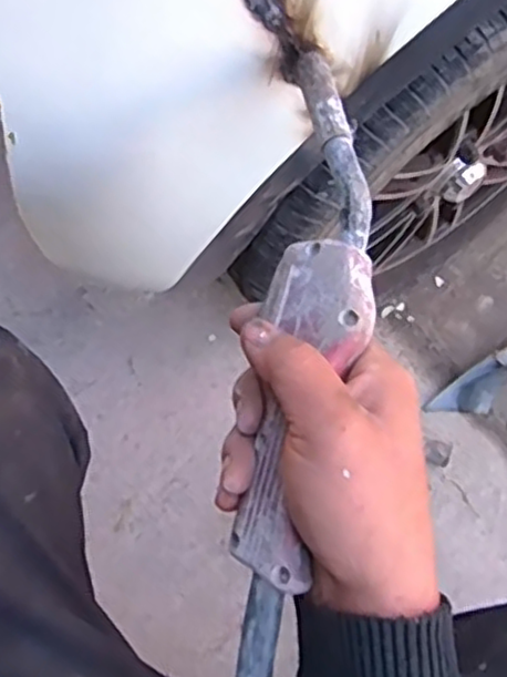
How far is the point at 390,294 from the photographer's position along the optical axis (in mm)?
971

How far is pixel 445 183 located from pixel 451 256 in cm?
25.5

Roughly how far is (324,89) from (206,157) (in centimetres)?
10.8

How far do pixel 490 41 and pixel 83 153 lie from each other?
0.329 meters

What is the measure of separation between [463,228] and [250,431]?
728 mm

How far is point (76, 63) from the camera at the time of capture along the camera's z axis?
1.259 feet

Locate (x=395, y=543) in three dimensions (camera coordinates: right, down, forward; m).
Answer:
(0.058, 0.083, 0.309)

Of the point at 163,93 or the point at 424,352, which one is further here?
the point at 424,352

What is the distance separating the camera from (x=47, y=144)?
0.427 meters

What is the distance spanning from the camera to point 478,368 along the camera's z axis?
3.267ft

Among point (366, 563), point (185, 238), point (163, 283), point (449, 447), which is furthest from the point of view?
point (449, 447)

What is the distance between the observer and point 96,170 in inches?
18.04

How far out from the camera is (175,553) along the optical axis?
0.876 meters

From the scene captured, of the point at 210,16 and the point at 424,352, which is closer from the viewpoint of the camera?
the point at 210,16

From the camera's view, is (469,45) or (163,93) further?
(469,45)

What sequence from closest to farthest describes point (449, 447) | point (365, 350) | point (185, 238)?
point (365, 350) < point (185, 238) < point (449, 447)

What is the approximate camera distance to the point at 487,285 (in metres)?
1.042

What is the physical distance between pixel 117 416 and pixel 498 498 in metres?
0.491

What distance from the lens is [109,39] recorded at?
14.75 inches

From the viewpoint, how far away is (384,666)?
309 mm

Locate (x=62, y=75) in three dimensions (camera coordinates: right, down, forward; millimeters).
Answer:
(-101, -139, 388)

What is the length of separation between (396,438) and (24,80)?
263 millimetres

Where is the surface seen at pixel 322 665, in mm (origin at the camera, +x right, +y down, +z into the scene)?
(30, 140, 334)
